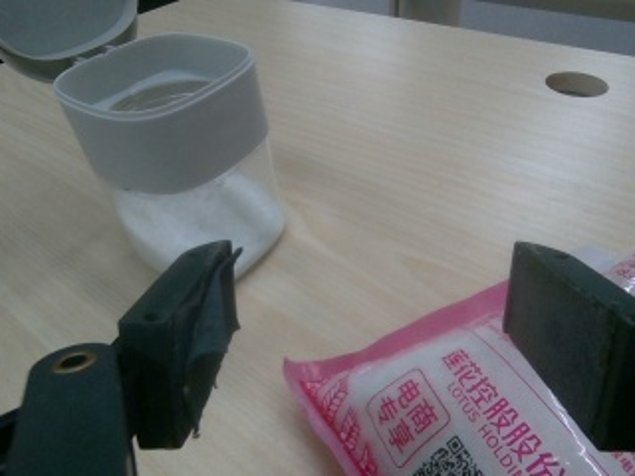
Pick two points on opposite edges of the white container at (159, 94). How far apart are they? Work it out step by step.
Real span ≈ 8.0 cm
Edge pixels: (84, 147), (228, 42)
Span in the image = √((228 - 84)² + (147 - 42)²) = 178 px
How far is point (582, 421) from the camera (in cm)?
7.2
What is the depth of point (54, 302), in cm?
22.8
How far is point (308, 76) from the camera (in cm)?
41.7
